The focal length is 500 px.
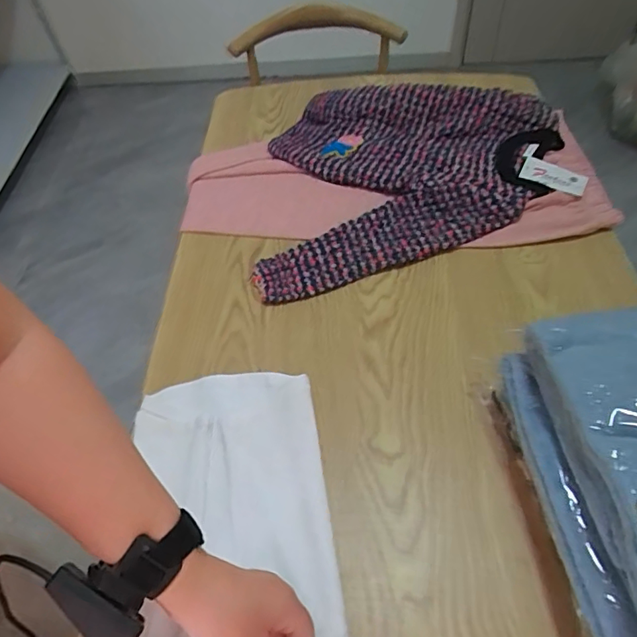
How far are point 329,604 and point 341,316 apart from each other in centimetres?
31.0

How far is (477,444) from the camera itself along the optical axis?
0.493 metres

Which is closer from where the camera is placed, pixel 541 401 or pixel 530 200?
pixel 541 401

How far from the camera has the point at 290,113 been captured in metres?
1.001

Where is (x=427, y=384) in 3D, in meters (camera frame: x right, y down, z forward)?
(0.118, 0.072, 0.543)

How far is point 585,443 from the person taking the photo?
361mm

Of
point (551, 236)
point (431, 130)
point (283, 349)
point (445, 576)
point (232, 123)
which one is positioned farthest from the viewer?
point (232, 123)

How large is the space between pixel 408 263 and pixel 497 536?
34.3 cm

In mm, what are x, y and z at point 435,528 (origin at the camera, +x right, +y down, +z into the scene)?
(104, 187, 446)

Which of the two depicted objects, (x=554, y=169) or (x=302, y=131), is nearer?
(x=554, y=169)

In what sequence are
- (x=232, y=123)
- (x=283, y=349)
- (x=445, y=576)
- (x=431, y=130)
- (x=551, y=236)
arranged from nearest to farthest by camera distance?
(x=445, y=576), (x=283, y=349), (x=551, y=236), (x=431, y=130), (x=232, y=123)

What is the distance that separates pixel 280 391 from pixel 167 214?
61.38 inches

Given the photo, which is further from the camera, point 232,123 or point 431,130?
point 232,123

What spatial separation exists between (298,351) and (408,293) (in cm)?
16.2

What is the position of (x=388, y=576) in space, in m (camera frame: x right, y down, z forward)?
(0.059, 0.219, 0.424)

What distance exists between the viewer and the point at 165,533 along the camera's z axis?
1.087 ft

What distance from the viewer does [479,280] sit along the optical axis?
0.642 meters

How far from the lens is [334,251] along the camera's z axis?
2.133 ft

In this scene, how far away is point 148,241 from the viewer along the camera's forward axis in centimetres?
184.8

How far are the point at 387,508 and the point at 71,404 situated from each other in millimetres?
289

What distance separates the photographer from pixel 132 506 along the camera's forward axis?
324 millimetres

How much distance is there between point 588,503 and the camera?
35.4 cm

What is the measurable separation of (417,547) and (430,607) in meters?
0.046
